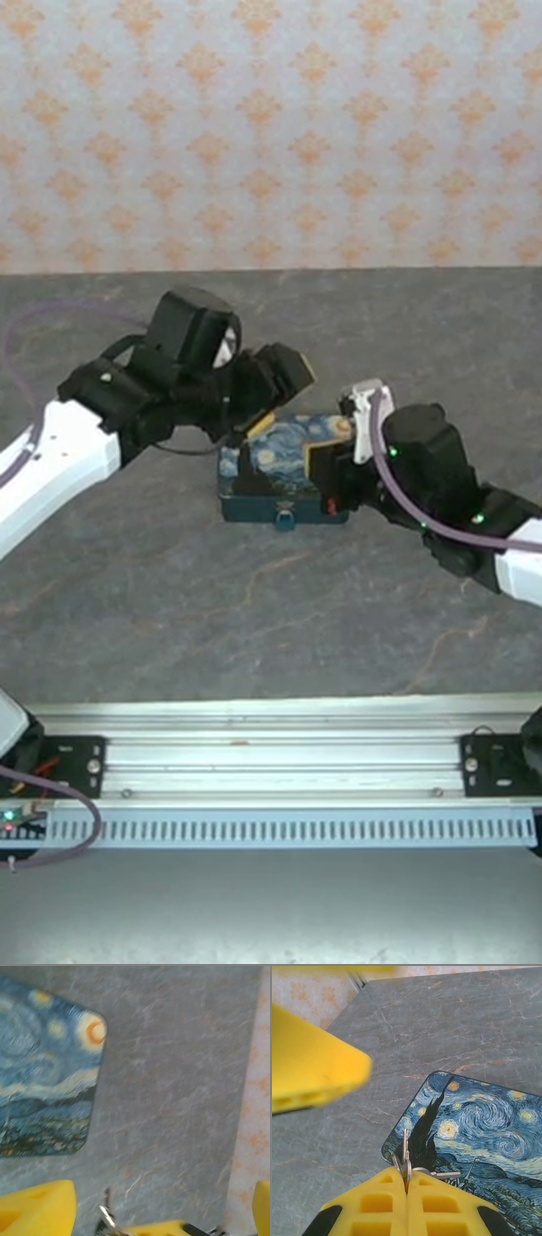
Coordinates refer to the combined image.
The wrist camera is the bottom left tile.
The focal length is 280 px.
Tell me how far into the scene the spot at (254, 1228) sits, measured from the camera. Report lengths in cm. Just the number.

64.3

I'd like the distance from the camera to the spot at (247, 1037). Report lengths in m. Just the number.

0.614

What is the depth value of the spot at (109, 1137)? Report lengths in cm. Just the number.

38.1

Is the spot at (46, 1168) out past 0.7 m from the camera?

no

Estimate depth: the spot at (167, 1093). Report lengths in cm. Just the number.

44.8

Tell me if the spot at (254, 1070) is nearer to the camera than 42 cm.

no

